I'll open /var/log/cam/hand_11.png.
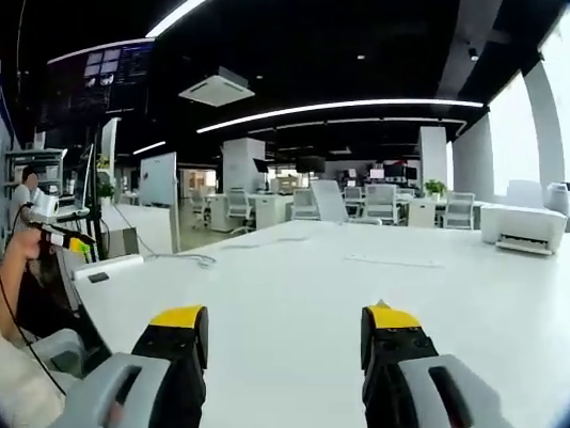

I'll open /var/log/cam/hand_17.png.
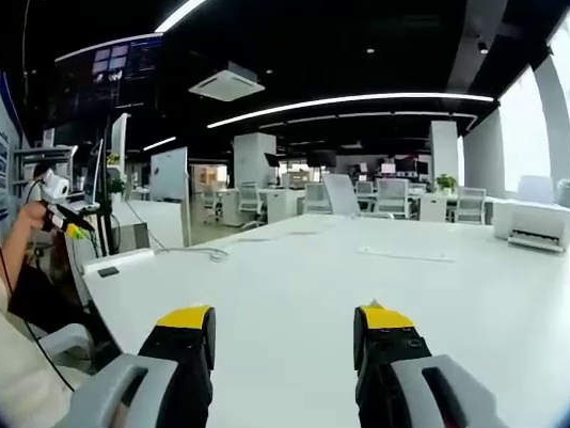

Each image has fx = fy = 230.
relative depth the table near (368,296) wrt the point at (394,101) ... -361 centimetres
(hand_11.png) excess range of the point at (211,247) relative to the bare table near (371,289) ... 33 centimetres
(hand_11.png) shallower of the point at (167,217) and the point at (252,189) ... the point at (167,217)
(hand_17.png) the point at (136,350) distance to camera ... 20 centimetres
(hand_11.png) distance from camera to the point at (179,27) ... 164 centimetres
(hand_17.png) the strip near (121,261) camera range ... 47 centimetres
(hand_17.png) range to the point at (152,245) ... 183 centimetres
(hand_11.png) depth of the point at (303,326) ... 31 centimetres
